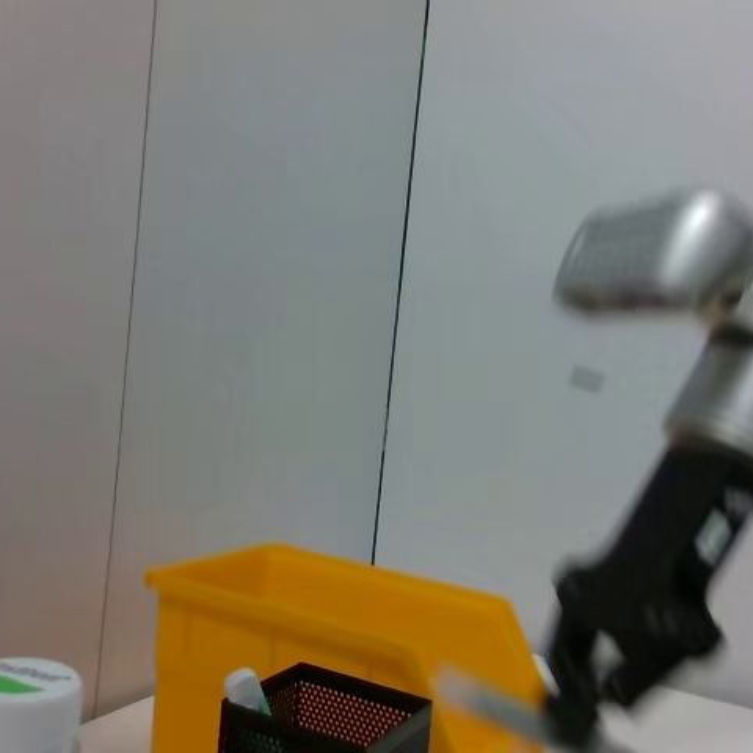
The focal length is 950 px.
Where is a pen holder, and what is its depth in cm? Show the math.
Location: (327, 712)
Edge pixels: (221, 708), (430, 708)
Size in pixels = 430 - 221 = 209 px
Physical size ~ 9.5 cm
Distance = focal length * physical size / size in pixels = 950 * 9.5 / 209 = 43.2 cm
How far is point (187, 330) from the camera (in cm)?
70.6
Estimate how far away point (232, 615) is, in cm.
54.9
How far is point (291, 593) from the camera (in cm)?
66.8
